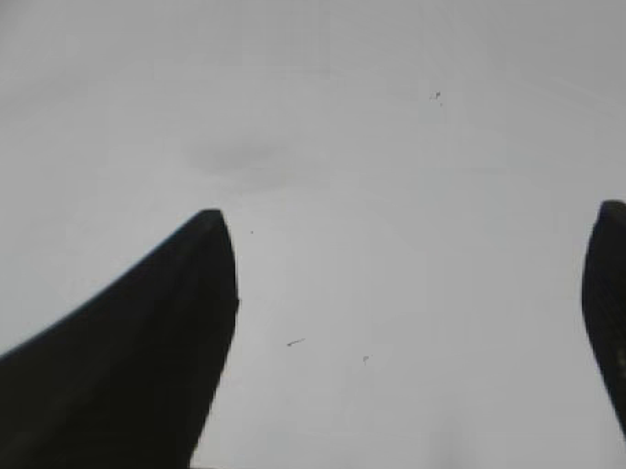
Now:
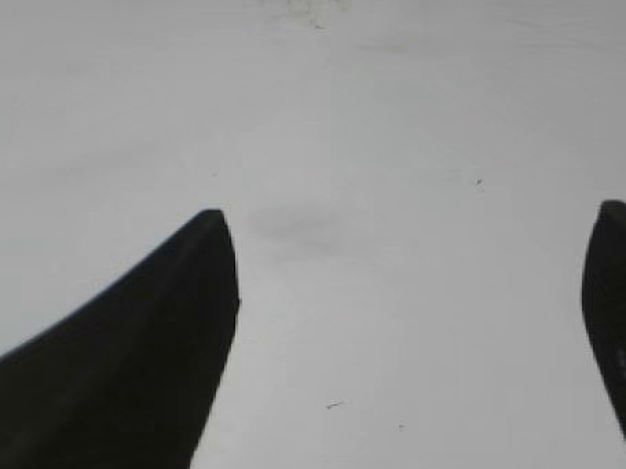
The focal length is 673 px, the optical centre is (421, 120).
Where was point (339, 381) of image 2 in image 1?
[300, 314]
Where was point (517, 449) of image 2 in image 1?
[485, 365]
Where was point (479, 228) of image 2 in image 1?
[438, 144]
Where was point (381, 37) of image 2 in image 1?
out of view
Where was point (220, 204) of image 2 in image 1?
[159, 136]
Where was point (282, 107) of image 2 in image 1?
[218, 23]
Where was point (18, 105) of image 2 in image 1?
out of view
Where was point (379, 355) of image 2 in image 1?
[340, 284]
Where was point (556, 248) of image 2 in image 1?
[519, 159]
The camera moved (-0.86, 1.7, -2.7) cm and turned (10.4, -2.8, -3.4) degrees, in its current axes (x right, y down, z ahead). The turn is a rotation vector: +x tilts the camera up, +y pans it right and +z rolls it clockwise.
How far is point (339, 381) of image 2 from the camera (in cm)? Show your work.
Same point in image 1: (300, 314)
Lens distortion: small
Corrected for the turn = (300, 314) rotated by (-10.4, 2.8, 3.4) degrees = (311, 446)
Disparity in y = 446 − 381 = 65 px
Pixels from centre = 446 − 120 = 326 px
Depth = (focal length × move down − pixels from centre × move ahead) ÷ disparity = (673 × 1.7 − 326 × (-2.7)) ÷ 65 = (1144.1 − (-880.2)) ÷ 65 = 2024.3 ÷ 65 = 31.1 cm
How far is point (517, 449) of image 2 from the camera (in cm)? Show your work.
Same point in image 1: (485, 365)
Lens distortion: small
Corrected for the turn = (485, 365) rotated by (-10.4, 2.8, 3.4) degrees = (506, 522)
Disparity in y = 522 − 449 = 73 px
Pixels from centre = 522 − 120 = 402 px
Depth = (focal length × move down − pixels from centre × move ahead) ÷ disparity = (673 × 1.7 − 402 × (-2.7)) ÷ 73 = (1144.1 − (-1085.4)) ÷ 73 = 2229.5 ÷ 73 = 30.5 cm
